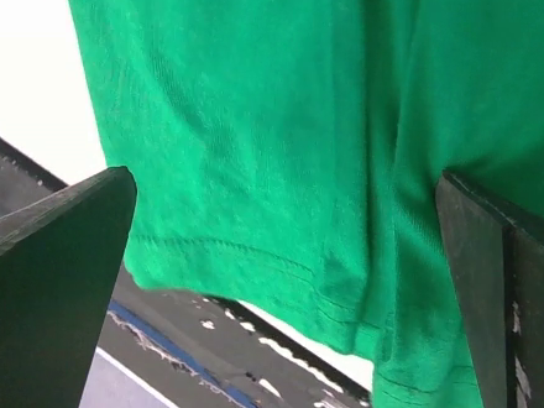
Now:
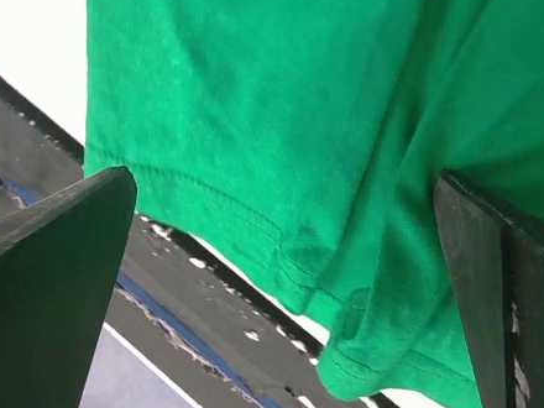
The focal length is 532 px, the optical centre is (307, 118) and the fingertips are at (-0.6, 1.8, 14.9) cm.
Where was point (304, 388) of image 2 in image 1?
[263, 372]
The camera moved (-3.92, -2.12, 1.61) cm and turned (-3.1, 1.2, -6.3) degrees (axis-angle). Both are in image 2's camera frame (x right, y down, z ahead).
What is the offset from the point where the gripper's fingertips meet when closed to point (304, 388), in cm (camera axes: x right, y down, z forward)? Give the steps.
Match in image 1: (263, 372)
Lens distortion: small
With the camera's turn undone = (263, 372) rotated by (3.1, -1.2, 6.3) degrees = (227, 331)
Disparity in x = 227 - 304 = -77 px
Pixels from centre = 227 - 307 = -80 px
Depth = (focal length · move right - pixels from centre · move ahead) / disparity = (532 · (-3.92) - (-80) · 1.61) / (-77) = (-2085.44 - (-128.8)) / (-77) = -1956.64 / (-77) = 25.4 cm
Right of the camera ≈ -0.1 cm
Down from the camera ≈ 13.0 cm
Offset = (right, down, depth) - fingertips = (-0.1, 13.0, 25.4) - (-0.6, 1.8, 14.9) = (0.5, 11.2, 10.5) cm
Would closing now pinch that exact spot? no
